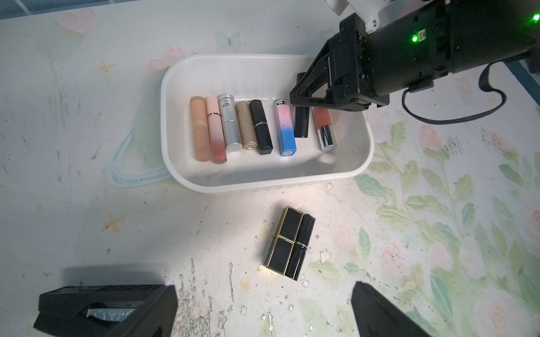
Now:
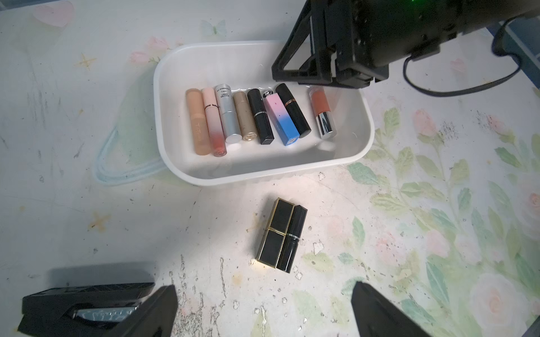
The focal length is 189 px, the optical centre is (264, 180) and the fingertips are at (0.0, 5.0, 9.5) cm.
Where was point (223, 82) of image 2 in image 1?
[227, 92]
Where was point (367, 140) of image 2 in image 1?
[366, 155]
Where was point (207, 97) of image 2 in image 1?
[210, 105]
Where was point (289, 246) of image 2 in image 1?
[297, 254]
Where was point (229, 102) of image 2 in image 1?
[231, 112]
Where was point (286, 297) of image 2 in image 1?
[292, 304]
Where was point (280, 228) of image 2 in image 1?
[289, 236]
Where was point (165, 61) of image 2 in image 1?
[173, 69]
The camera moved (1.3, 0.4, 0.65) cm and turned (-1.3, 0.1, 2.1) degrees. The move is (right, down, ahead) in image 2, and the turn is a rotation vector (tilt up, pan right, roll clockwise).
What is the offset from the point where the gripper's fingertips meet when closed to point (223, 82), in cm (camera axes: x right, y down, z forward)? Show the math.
In image 1: (227, 92)
Lens distortion: small
Corrected for the turn = (227, 92) rotated by (1.3, -0.1, -2.1) degrees = (223, 88)
Disparity in y = 88 - 82 = 6 px, too small to triangulate
Depth ≈ 27.0 cm
Right of the camera ≈ -5.9 cm
Down from the camera ≈ -13.0 cm
Offset = (right, down, depth) - fingertips = (-5.9, -13.0, 27.0) - (0.0, 5.0, 9.5) = (-5.9, -18.0, 17.5) cm
Would closing now pinch that exact spot? no
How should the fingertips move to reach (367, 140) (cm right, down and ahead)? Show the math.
In image 1: (366, 155)
Lens distortion: small
Corrected for the turn = (366, 155) rotated by (1.3, -0.1, -2.1) degrees = (365, 147)
Disparity in y = 147 - 140 = 7 px, too small to triangulate
Depth ≈ 22.3 cm
Right of the camera ≈ 12.2 cm
Down from the camera ≈ -4.4 cm
Offset = (right, down, depth) - fingertips = (12.2, -4.4, 22.3) - (0.0, 5.0, 9.5) = (12.2, -9.4, 12.8) cm
Would closing now pinch that exact spot? no
